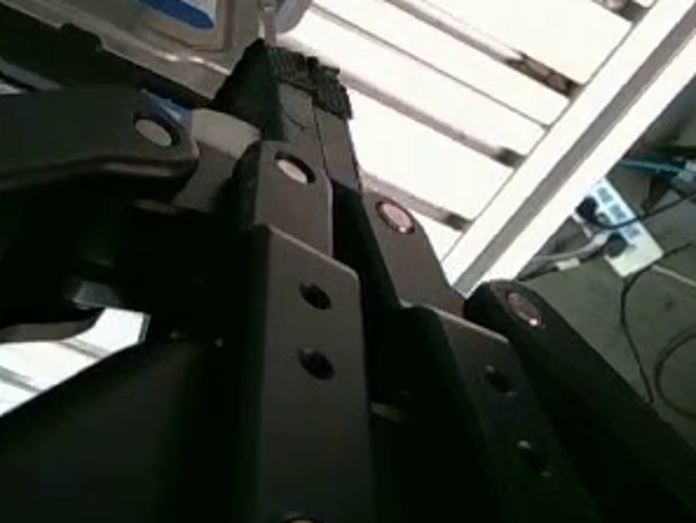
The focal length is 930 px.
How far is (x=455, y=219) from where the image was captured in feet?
1.452

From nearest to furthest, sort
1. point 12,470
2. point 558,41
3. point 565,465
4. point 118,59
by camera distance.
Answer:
point 12,470 → point 565,465 → point 118,59 → point 558,41

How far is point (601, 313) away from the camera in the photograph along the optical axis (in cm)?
161.7

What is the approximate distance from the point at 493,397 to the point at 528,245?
1.182 feet

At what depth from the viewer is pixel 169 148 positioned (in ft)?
0.356

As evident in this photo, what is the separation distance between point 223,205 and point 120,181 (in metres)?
0.015

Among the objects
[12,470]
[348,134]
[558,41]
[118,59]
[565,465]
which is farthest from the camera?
[558,41]

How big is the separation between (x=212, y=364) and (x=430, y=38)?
0.313 metres

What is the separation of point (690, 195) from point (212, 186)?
140.2 centimetres

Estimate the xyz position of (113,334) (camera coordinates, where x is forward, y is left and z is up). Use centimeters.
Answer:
(47.0, 11.9, -3.7)

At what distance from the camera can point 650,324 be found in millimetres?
1635

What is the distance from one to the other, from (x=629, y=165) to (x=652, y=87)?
105.3cm

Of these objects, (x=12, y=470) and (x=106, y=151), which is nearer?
(x=12, y=470)

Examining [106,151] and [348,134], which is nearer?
[106,151]

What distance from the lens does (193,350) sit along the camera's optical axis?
9.0 centimetres

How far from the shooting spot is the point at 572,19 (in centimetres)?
38.2

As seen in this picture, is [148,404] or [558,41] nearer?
[148,404]

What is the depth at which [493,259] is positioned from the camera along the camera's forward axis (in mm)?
456

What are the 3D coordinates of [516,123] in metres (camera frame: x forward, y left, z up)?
(0.411, -0.072, 0.060)

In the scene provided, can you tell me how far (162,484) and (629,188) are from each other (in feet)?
4.734

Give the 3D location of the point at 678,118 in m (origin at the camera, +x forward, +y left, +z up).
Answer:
(1.395, -0.472, 0.209)

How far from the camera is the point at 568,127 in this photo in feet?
1.352

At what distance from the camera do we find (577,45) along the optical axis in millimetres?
389
